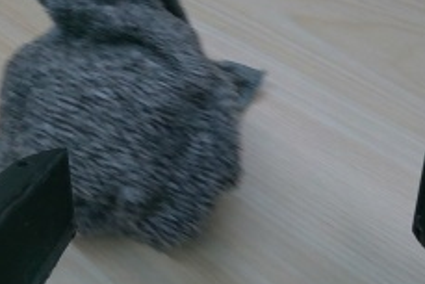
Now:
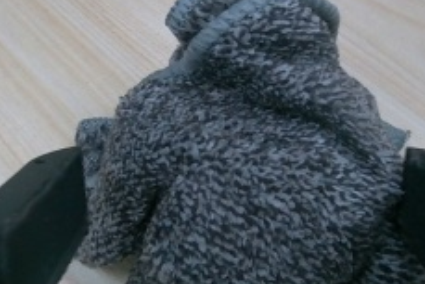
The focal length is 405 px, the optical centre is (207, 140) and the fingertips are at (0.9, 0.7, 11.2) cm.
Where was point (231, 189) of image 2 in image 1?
[68, 88]
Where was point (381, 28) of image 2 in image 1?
[251, 1]
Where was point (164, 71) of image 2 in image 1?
[44, 36]
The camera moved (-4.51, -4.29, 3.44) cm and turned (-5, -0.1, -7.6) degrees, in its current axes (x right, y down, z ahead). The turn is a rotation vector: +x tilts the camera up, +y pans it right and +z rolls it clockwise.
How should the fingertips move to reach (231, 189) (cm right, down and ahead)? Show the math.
In image 1: (68, 88)
Lens distortion: small
With the camera's turn undone = (68, 88) rotated by (5, 0.1, 7.6) degrees = (77, 33)
Disparity in y = 33 - 189 = -156 px
Pixels from centre = 33 - 140 = -107 px
Depth = (focal length * move down - pixels from centre * move ahead) / disparity = (405 * (-4.29) - (-107) * 3.44) / (-156) = (-1737.45 - (-368.08)) / (-156) = -1369.37 / (-156) = 8.8 cm
Right of the camera = (x - centre x) * depth / focal length = (231 - 207) * 8.8 / 405 = 0.5 cm
Down from the camera = (y - centre y) * depth / focal length = (189 - 140) * 8.8 / 405 = 1.1 cm
From the fingertips = (right, down, depth) - fingertips = (0.5, 1.1, 8.8) - (0.9, 0.7, 11.2) = (-0.4, 0.4, -2.4) cm
Between the fingers? yes
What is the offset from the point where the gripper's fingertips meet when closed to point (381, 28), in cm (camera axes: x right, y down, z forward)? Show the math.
In image 1: (251, 1)
Lens distortion: small
With the camera's turn undone = (251, 1) rotated by (5, 0.1, 7.6) degrees = (274, -32)
Disparity in x = 274 - 381 = -107 px
Pixels from centre = 274 - 207 = 67 px
Depth = (focal length * move right - pixels from centre * move ahead) / disparity = (405 * (-4.51) - 67 * 3.44) / (-107) = (-1826.55 - 230.48) / (-107) = -2057.03 / (-107) = 19.2 cm
Right of the camera = (x - centre x) * depth / focal length = (381 - 207) * 19.2 / 405 = 8.2 cm
Down from the camera = (y - centre y) * depth / focal length = (28 - 140) * 19.2 / 405 = -5.3 cm
From the fingertips = (right, down, depth) - fingertips = (8.2, -5.3, 19.2) - (0.9, 0.7, 11.2) = (7.3, -6.0, 8.0) cm
Between the fingers? no
